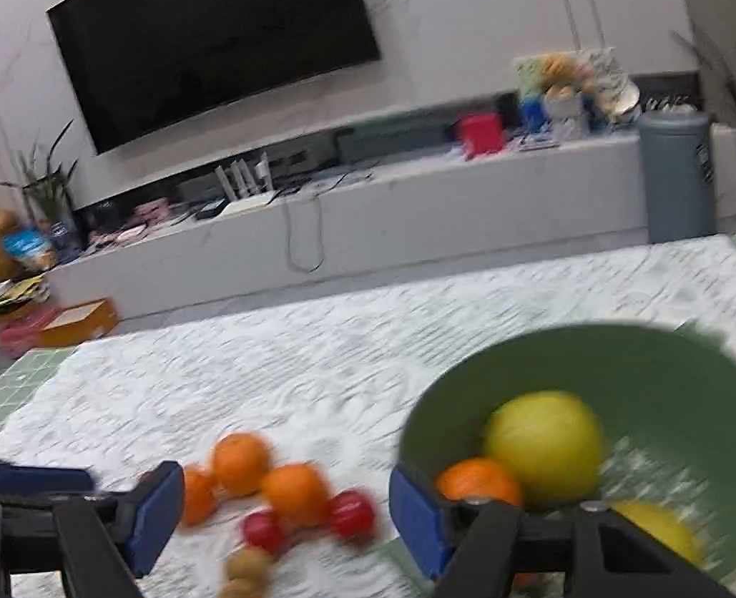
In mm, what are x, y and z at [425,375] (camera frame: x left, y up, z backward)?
(-50, -65, -458)

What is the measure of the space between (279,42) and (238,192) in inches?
24.23

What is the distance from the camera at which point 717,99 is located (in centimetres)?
163.4

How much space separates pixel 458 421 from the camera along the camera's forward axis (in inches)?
11.70

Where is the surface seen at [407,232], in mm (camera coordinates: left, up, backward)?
(-135, 226, -1812)

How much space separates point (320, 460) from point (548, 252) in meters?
1.486

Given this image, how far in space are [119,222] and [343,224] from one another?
113.3cm

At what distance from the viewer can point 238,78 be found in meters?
1.821

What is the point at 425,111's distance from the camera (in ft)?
6.282

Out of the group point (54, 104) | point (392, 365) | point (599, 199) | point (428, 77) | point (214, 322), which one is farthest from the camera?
point (54, 104)

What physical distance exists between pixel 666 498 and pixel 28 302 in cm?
239.4

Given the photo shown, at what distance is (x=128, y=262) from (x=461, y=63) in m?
1.500

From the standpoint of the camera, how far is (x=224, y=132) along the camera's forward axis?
199.2cm

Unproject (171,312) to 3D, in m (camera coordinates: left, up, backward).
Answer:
(0.782, -0.046, -2.045)

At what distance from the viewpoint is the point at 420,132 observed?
77.21 inches

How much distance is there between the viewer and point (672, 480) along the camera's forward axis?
0.900 ft

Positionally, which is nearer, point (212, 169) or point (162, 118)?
point (162, 118)

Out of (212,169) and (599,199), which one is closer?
(599,199)

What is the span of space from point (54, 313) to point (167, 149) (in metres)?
0.885

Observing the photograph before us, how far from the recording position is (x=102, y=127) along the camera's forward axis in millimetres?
1949

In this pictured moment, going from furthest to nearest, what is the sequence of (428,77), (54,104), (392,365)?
(54,104) → (428,77) → (392,365)

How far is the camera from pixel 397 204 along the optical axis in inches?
70.16

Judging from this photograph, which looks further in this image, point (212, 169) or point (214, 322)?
point (212, 169)
